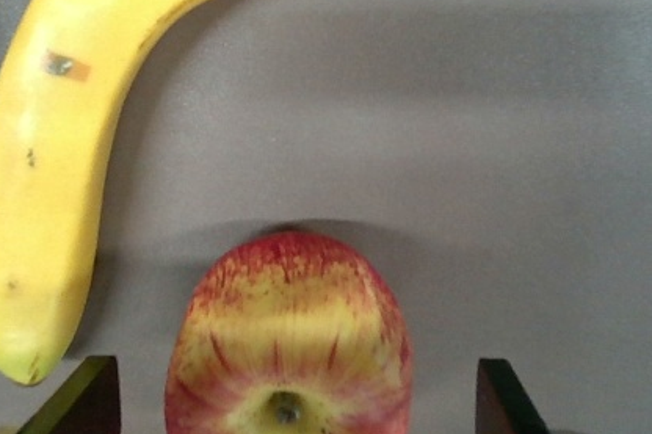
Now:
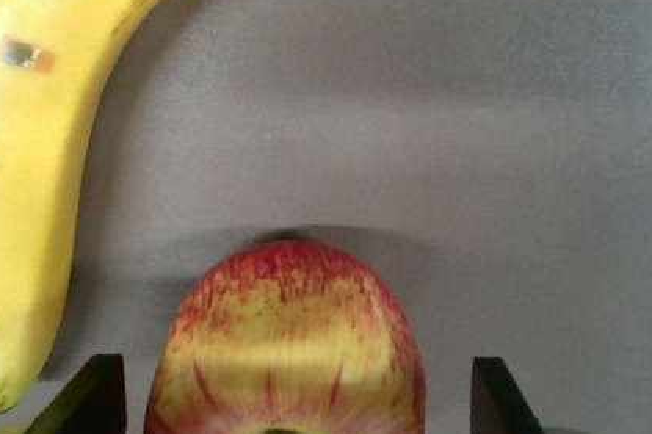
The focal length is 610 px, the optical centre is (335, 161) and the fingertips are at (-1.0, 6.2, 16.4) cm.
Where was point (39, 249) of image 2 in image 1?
[72, 238]
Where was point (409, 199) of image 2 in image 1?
[400, 196]
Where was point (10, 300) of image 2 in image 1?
[45, 282]
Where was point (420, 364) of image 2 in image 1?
[407, 337]
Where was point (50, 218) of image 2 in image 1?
[82, 210]
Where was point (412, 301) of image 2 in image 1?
[403, 289]
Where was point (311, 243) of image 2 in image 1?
[311, 234]
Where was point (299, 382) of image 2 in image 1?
[301, 350]
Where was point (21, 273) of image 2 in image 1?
[55, 258]
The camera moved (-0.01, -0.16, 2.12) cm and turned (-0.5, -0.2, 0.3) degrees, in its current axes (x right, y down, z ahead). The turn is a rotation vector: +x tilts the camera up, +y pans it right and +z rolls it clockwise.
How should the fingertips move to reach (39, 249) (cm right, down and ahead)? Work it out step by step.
Same point in image 1: (72, 238)
Lens distortion: small
Corrected for the turn = (72, 238) rotated by (0.5, 0.2, -0.3) degrees = (75, 234)
Disparity in x = 75 - 39 = 36 px
Pixels from centre = 75 - 335 = -260 px
Depth = (focal length · move right - pixels from centre · move ahead) / disparity = (610 · (-0.01) - (-260) · 2.12) / 36 = (-6.1 - (-551.2)) / 36 = 545.1 / 36 = 15.1 cm
Right of the camera = (x - centre x) · depth / focal length = (39 - 335) · 15.1 / 610 = -7.3 cm
Down from the camera = (y - centre y) · depth / focal length = (249 - 161) · 15.1 / 610 = 2.2 cm
From the fingertips = (right, down, depth) - fingertips = (-7.3, 2.2, 15.1) - (-1.0, 6.2, 16.4) = (-6.3, -4.0, -1.3) cm
Between the fingers? no
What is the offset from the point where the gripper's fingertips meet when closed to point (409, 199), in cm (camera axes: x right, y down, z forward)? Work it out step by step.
Same point in image 1: (400, 196)
Lens distortion: small
Corrected for the turn = (400, 196) rotated by (0.5, 0.2, -0.3) degrees = (402, 190)
Disparity in y = 190 - 199 = -9 px, too small to triangulate
Depth ≈ 18.5 cm
Right of the camera = (x - centre x) · depth / focal length = (409 - 335) · 18.5 / 610 = 2.2 cm
Down from the camera = (y - centre y) · depth / focal length = (199 - 161) · 18.5 / 610 = 1.2 cm
From the fingertips = (right, down, depth) - fingertips = (2.2, 1.2, 18.5) - (-1.0, 6.2, 16.4) = (3.2, -5.0, 2.1) cm
Between the fingers? no
